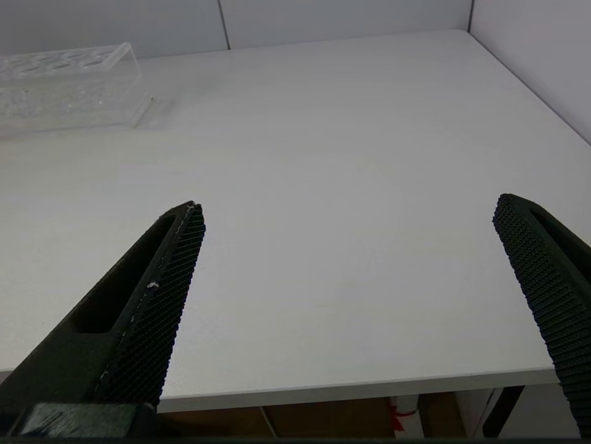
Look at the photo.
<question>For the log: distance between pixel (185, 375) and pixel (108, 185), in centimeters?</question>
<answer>25.0 cm</answer>
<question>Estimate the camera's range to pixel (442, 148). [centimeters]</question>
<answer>41.5 cm</answer>
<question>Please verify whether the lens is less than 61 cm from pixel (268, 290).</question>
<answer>Yes</answer>
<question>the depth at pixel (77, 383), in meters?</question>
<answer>0.068 m</answer>
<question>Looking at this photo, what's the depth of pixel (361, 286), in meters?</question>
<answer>0.298 m</answer>
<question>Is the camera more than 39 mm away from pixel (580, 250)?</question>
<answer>Yes</answer>
